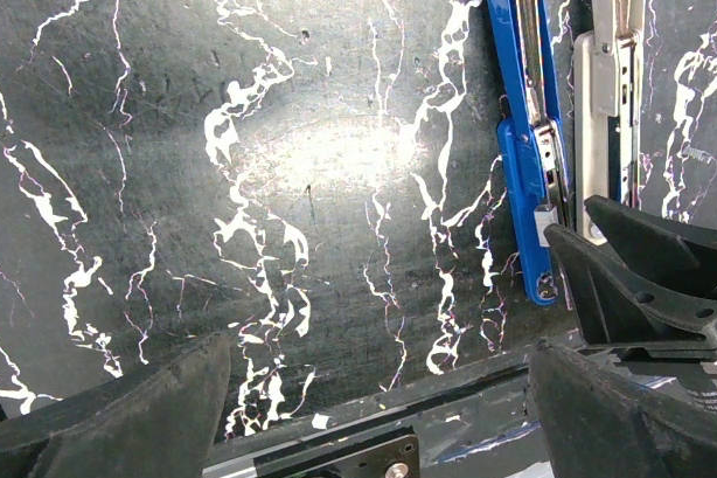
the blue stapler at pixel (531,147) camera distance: 30.7 cm
